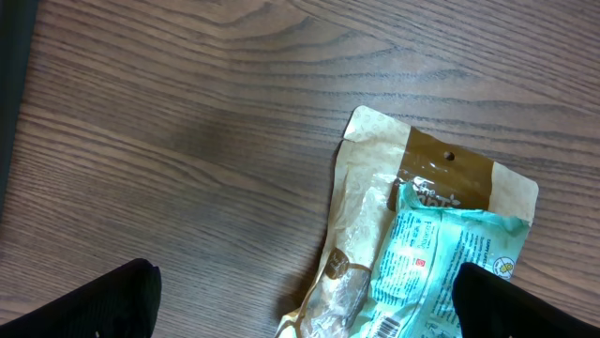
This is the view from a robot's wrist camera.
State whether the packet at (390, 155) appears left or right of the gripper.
Right.

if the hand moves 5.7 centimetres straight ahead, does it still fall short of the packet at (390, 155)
Yes.

